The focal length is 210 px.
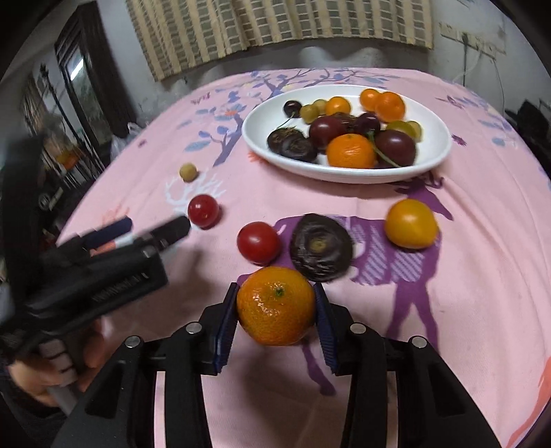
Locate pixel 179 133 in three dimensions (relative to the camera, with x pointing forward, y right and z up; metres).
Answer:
(0.350, -0.190, 0.199)

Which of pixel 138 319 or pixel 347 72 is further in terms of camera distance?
pixel 347 72

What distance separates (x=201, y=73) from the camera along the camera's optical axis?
87.1 cm

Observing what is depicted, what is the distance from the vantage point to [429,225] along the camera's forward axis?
0.117 meters

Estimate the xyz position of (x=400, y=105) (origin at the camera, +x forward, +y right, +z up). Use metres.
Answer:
(0.202, 0.159, 0.166)

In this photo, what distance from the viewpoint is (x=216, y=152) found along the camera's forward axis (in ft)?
0.901

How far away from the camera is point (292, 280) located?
0.336 ft

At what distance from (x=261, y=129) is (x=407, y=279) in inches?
9.30

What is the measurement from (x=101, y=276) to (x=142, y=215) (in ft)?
0.599

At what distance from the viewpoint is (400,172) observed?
0.136m

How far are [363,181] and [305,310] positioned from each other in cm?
11.2

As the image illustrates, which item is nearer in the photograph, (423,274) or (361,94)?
(423,274)

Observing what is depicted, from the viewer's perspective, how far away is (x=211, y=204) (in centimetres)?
18.1

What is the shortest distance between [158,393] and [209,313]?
0.335ft

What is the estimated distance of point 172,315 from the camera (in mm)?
146

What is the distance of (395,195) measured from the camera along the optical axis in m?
0.167

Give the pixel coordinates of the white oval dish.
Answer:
(437,152)

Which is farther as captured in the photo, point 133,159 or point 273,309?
point 133,159
